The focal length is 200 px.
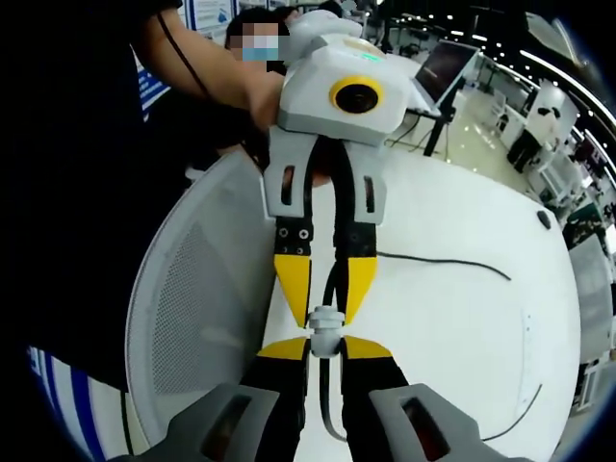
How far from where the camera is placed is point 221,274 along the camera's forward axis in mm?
276

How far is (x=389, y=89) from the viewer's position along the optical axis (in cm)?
7.9

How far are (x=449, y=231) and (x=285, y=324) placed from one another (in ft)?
1.266

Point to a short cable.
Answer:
[324,390]

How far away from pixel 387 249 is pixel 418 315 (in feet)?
0.432

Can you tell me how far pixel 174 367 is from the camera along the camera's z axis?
172mm

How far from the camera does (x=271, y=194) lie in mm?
117

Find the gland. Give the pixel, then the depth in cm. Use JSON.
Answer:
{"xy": [325, 325], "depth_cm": 11.1}

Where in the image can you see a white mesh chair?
[192, 289]

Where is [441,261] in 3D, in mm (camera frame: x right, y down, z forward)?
(244, 43, 347)

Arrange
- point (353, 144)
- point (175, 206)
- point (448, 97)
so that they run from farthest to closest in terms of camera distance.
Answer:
point (448, 97) → point (175, 206) → point (353, 144)

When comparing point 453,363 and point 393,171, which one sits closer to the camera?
point 453,363

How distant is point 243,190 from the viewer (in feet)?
0.969

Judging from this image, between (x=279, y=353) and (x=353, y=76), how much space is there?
13.6 cm

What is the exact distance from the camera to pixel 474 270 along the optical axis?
0.337 metres

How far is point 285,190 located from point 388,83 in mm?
87

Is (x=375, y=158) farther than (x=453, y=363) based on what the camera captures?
No

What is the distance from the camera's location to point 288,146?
12.0 centimetres

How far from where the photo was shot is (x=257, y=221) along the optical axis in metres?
0.330

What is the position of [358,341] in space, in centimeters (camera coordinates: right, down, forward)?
(2.2, 5.5, 9.9)
